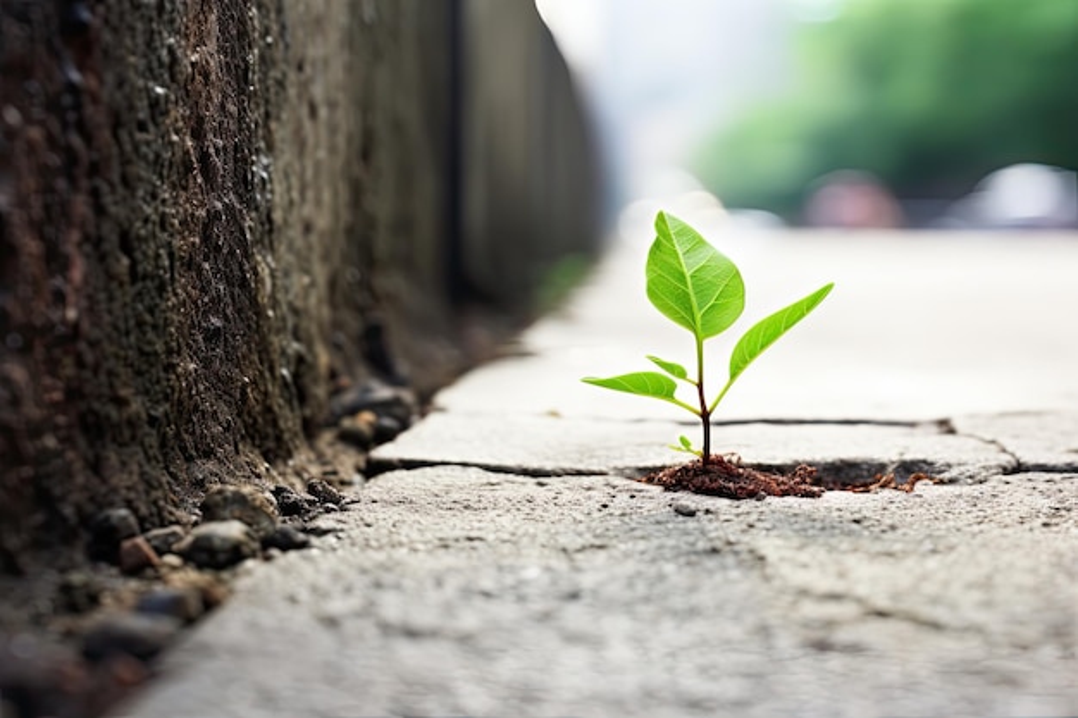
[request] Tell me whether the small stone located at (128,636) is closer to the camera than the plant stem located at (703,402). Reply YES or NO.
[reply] YES
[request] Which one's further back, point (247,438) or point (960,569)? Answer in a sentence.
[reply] Measured from the camera, the farther of point (247,438) and point (960,569) is point (247,438).
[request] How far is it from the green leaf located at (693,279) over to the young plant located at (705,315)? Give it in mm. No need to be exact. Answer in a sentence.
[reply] In the real scene, the green leaf located at (693,279) and the young plant located at (705,315) are separated by 16 millimeters, point to point.
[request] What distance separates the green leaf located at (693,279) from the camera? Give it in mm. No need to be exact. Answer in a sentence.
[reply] Along the camera's viewing axis, the green leaf located at (693,279) is 692 millimeters out.
